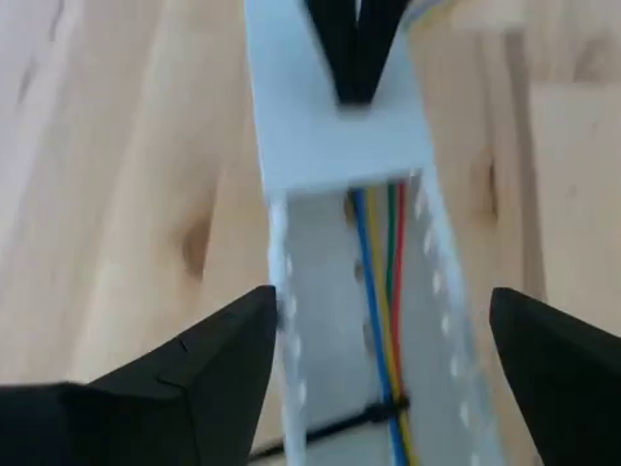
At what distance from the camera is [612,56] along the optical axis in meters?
0.175

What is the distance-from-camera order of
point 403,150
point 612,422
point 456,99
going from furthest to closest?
point 456,99
point 403,150
point 612,422

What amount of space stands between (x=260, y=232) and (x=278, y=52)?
6.9 cm

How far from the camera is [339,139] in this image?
14.0 cm

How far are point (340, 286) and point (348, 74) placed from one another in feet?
0.253

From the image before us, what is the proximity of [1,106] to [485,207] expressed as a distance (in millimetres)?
232

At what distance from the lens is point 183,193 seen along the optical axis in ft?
0.618

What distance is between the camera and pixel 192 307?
6.74 inches

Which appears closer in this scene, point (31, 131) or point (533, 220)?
point (533, 220)

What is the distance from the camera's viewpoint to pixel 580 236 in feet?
0.512

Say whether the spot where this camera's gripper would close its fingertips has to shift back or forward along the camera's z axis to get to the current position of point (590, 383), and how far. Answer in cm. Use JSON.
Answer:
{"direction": "back", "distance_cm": 4.2}

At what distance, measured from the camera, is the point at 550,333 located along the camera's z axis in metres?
0.076

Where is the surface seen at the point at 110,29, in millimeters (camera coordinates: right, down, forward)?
(-100, -103, 222)

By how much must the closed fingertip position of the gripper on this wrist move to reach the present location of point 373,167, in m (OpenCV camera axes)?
(0.000, -0.042, 0.030)

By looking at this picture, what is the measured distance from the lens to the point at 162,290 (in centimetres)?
17.6

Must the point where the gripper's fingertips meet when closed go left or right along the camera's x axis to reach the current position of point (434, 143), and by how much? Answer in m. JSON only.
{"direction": "right", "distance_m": 0.032}

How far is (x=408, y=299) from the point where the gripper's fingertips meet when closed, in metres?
0.052

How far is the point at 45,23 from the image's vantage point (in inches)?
9.14

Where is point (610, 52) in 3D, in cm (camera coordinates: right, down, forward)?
(13.5, -8.1, 17.5)

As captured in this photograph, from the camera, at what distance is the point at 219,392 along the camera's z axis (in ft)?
0.232

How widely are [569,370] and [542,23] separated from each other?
178 mm

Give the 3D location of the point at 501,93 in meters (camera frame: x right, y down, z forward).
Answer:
(0.084, -0.061, 0.177)

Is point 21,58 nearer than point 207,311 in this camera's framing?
No

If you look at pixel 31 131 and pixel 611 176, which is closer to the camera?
pixel 611 176

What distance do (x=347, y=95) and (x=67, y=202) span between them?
0.136 metres

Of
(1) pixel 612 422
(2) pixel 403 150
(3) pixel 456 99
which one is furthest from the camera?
(3) pixel 456 99

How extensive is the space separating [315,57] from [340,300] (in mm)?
89
